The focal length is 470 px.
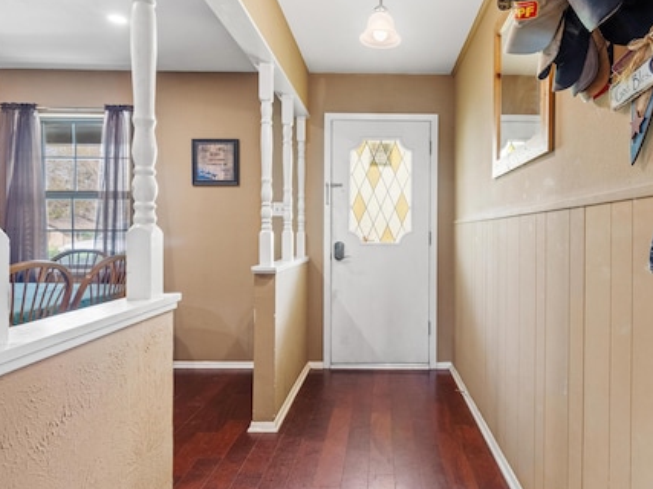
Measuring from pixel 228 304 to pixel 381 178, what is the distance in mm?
1620

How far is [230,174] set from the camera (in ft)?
12.9

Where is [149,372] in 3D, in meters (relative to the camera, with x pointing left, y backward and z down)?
(0.46, -1.30, 0.34)

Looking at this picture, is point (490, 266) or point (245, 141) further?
point (245, 141)

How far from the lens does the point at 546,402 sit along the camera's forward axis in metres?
1.56

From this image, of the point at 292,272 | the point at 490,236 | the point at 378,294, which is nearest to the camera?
the point at 490,236

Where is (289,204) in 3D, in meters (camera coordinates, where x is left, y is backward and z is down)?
(0.23, -3.10, -0.26)

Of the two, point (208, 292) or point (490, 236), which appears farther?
point (208, 292)

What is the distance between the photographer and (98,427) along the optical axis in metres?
1.06

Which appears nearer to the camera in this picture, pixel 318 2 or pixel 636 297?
pixel 636 297

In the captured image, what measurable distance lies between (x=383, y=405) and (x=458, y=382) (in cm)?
70

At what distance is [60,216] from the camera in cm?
404

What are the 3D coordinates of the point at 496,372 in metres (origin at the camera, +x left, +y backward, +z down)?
(-0.85, -2.24, 0.64)

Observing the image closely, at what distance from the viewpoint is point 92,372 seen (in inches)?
40.7

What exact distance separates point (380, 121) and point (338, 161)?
464mm

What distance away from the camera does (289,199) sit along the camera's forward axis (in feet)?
10.2

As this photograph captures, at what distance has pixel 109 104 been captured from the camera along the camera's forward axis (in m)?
3.97

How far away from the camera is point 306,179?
3846 mm

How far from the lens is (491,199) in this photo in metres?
2.45

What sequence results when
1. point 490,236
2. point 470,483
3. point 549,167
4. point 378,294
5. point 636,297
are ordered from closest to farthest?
1. point 636,297
2. point 549,167
3. point 470,483
4. point 490,236
5. point 378,294

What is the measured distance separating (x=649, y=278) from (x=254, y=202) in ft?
10.6

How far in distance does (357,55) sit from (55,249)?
2.81 metres

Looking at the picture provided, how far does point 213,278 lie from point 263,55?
6.58ft
